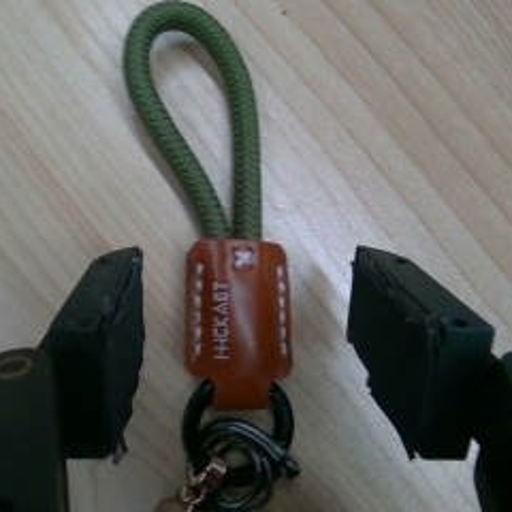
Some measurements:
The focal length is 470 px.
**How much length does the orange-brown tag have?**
1.5 inches.

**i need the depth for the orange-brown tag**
4.3 inches.

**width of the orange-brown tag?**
1.0 inches.

